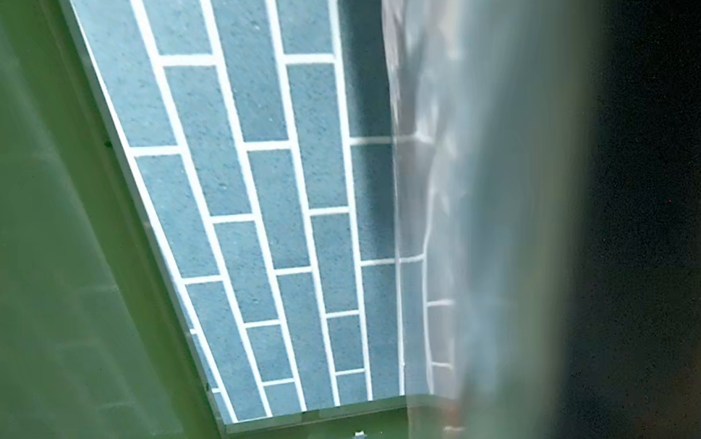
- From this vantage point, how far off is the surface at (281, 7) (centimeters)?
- The camera is 37.7 cm from the surface at (281, 7).
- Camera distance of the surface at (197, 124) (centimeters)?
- Somewhere near 42.0 cm.
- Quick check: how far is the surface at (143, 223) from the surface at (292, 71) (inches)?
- Looks like 7.2 in.
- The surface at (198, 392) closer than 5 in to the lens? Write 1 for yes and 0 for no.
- 0
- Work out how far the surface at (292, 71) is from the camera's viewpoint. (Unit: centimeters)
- Somewhere near 39.9 cm.
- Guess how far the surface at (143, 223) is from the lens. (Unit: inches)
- Estimated at 10.2 in.
